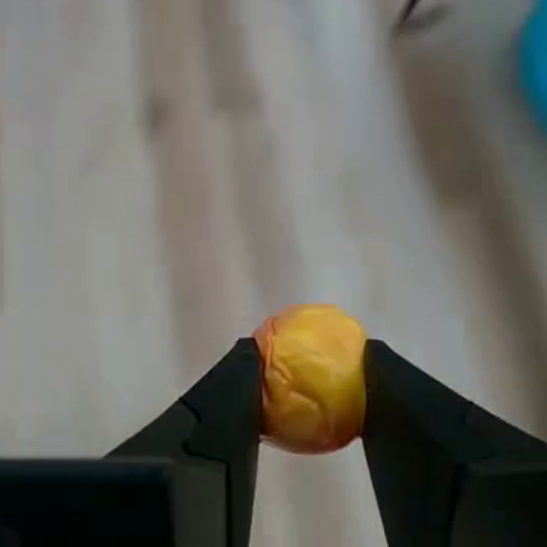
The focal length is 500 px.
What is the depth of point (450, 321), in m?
0.302
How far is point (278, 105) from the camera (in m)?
0.329
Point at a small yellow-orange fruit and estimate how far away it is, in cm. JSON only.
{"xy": [310, 379], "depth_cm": 9.1}
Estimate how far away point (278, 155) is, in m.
0.318
